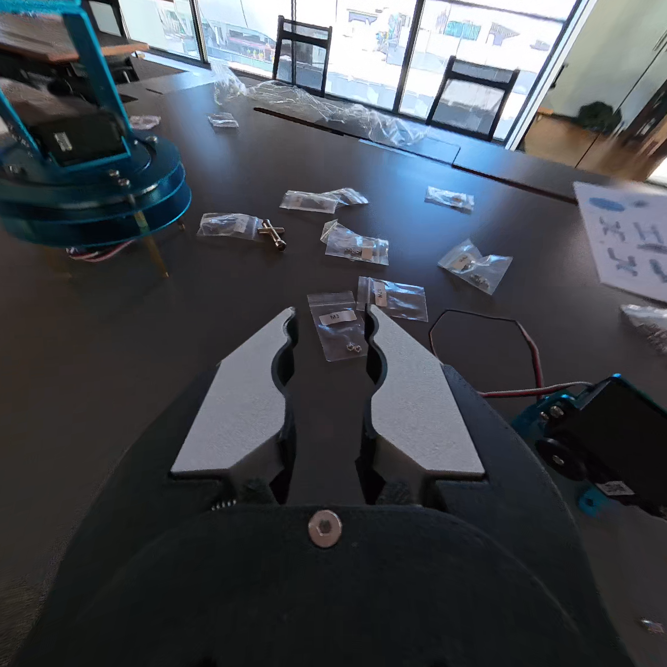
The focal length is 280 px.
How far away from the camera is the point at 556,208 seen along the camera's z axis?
0.40 metres

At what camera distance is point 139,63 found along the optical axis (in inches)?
114.44

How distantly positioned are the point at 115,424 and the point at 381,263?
0.24m

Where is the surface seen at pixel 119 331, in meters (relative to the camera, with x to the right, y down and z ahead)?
(-0.148, -0.002, 0.194)

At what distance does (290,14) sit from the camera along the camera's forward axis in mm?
2802

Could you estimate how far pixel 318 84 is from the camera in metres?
2.14

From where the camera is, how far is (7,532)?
124 mm

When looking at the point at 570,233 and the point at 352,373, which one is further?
the point at 570,233

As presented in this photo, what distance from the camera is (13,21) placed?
199.4cm

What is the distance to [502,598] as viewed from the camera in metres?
0.04

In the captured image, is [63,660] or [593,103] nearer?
[63,660]

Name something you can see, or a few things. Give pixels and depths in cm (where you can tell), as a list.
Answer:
- small cross wrench [271, 232]: 27.4 cm
- dark table [252, 162]: 37.8 cm
- small clear bag [339, 324]
- blue bracket [592, 500]: 15.9 cm

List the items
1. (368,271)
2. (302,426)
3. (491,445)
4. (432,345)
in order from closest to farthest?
(491,445)
(302,426)
(432,345)
(368,271)

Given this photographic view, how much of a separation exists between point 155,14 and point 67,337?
515.3cm

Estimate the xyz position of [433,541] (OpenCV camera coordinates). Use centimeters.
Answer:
(1.7, 3.6, 4.8)

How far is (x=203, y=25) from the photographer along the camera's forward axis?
3.16 metres

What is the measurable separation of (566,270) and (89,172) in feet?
1.40

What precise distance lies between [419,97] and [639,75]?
87.07 inches
